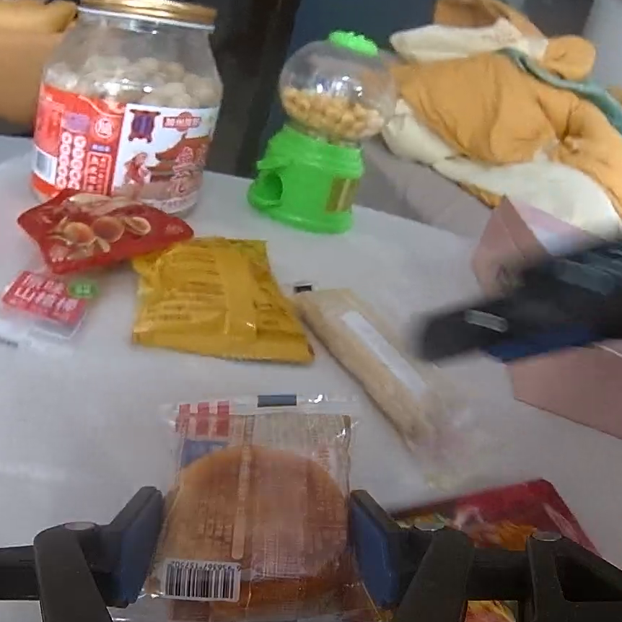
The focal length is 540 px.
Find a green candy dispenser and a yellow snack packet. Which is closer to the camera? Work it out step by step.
Green candy dispenser: pixel (338, 92), depth: about 33.6 cm
Yellow snack packet: pixel (210, 294), depth: about 24.2 cm
Depths: 24.2 < 33.6
Answer: yellow snack packet
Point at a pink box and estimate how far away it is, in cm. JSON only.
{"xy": [618, 388], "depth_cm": 25.7}
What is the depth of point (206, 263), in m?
0.25
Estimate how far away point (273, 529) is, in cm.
12.4
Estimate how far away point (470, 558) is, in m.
0.09
